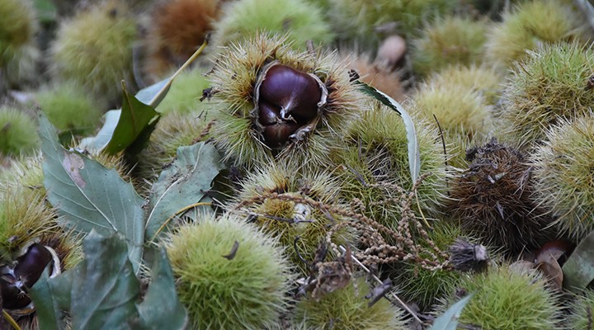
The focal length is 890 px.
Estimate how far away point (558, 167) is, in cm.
35.6
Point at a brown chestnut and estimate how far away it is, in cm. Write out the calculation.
Position in the image: (291, 92)
Endpoints: (265, 76), (317, 108)
Span in pixels = √((317 − 265)² + (108 − 76)²) = 61 px
True span ≈ 2.6 cm
Depth = focal length × true span ÷ span in pixels = 890 × 2.6 ÷ 61 = 37.9 cm
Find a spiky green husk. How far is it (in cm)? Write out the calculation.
Position in the image: (241, 102)
Endpoints: (214, 96), (356, 110)
Span in pixels = √((356 − 214)² + (110 − 96)²) = 143 px
True span ≈ 6.1 cm
Depth = focal length × true span ÷ span in pixels = 890 × 6.1 ÷ 143 = 38.0 cm
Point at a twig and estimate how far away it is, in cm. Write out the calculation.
Position in the image: (380, 282)
Endpoints: (340, 245), (422, 322)
Span in pixels = √((422 − 340)² + (322 − 245)²) = 112 px
True span ≈ 4.4 cm
Depth = focal length × true span ÷ span in pixels = 890 × 4.4 ÷ 112 = 35.0 cm
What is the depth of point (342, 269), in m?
0.333
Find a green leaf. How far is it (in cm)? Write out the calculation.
Position in the image: (91, 193)
Endpoints: (40, 135), (142, 244)
Span in pixels = √((142 − 40)² + (244 − 135)²) = 149 px
True span ≈ 6.1 cm
Depth = focal length × true span ÷ span in pixels = 890 × 6.1 ÷ 149 = 36.4 cm
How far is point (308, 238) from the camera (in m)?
0.356
